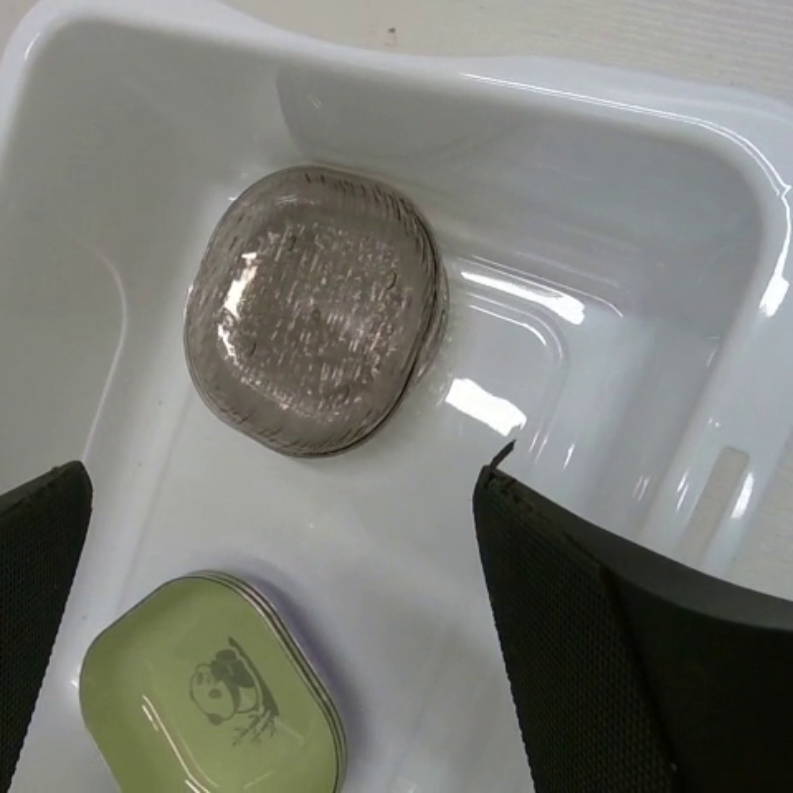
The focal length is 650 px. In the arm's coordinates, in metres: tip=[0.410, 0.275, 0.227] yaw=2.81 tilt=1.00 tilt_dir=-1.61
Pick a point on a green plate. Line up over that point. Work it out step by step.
Green plate: pixel (202, 698)
Where the gripper would land: (459, 457)
Offset right in the picture: about -0.151 m
Offset up in the picture: about -0.145 m
Picture right, in the arm's axes = (cos(yaw), sin(yaw)) = (cos(2.81), sin(2.81)) = (-0.946, 0.326)
Picture up, in the arm's axes = (-sin(yaw), cos(yaw)) = (-0.326, -0.946)
Move = offset right * picture right + offset up * picture up = -0.151 * (-0.946, 0.326) + (-0.145) * (-0.326, -0.946) = (0.190, 0.088) m
Target = tip + move = (0.410, 0.275) + (0.190, 0.088) = (0.600, 0.363) m
Length of the move = sqrt(0.190^2 + 0.088^2) = 0.209 m
Lined up already (within 0.02 m)? 0.209 >= 0.02, so no
